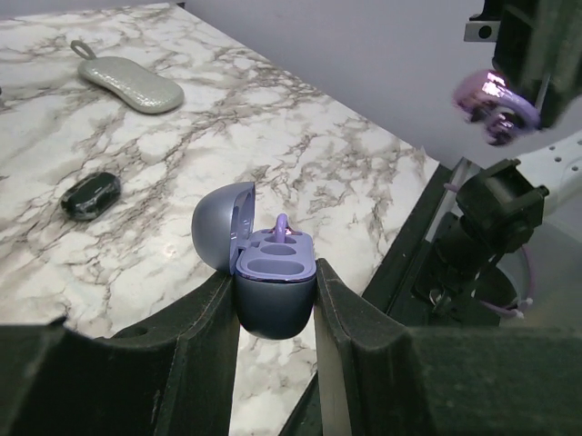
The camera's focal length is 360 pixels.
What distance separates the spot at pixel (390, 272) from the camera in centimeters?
45.0 cm

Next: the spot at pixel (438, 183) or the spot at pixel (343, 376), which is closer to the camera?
The spot at pixel (343, 376)

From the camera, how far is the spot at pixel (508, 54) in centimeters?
11.9 cm

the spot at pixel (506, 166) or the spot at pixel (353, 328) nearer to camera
The spot at pixel (353, 328)

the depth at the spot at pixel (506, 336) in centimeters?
3.3 cm

